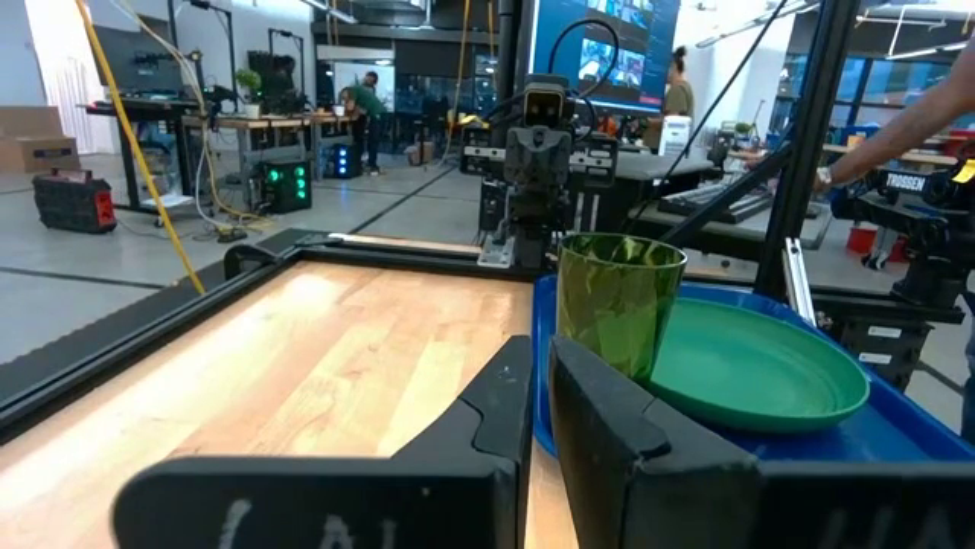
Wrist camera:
Robot, how far are your fingertips from the cup at (620, 272) in centimeters?
About 22.0cm.
